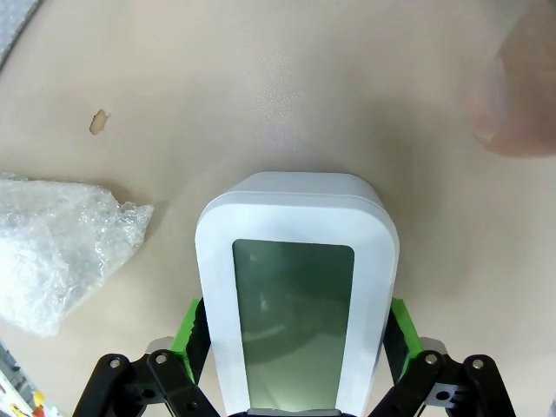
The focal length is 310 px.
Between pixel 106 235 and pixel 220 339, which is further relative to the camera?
pixel 106 235

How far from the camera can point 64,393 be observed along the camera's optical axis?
27.7cm

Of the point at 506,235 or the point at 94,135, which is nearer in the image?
the point at 506,235

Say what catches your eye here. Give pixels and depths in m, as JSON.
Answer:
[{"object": "bare white rounded plastic clock", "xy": [294, 218], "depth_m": 0.086}]

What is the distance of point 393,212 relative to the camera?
5.31 inches

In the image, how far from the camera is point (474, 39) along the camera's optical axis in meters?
0.101

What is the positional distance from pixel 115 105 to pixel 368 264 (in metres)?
0.141

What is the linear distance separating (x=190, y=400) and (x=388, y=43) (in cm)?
14.5

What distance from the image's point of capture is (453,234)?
13.3 centimetres

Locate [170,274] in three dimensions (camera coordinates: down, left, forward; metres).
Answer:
(0.033, 0.061, 0.169)

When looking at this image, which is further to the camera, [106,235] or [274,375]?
[106,235]

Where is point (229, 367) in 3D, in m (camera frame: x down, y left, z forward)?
(0.059, 0.019, 0.111)

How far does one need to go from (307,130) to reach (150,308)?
0.143m

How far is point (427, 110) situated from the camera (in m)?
0.117

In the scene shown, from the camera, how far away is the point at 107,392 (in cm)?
7.2

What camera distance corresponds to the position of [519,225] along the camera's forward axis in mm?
124

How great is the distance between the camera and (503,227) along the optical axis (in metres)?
0.126

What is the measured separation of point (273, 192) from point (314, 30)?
75 mm
